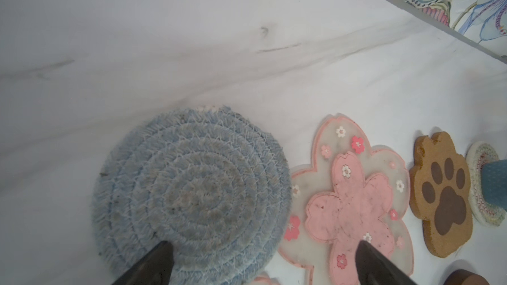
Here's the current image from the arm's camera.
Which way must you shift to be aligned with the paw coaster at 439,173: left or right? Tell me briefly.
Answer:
Right, I think.
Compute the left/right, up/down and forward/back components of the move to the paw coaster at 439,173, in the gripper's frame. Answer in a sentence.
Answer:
It's 19.4cm to the right, 3.2cm down and 10.9cm forward in the gripper's frame.
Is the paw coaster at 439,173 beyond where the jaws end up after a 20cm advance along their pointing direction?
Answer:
No.
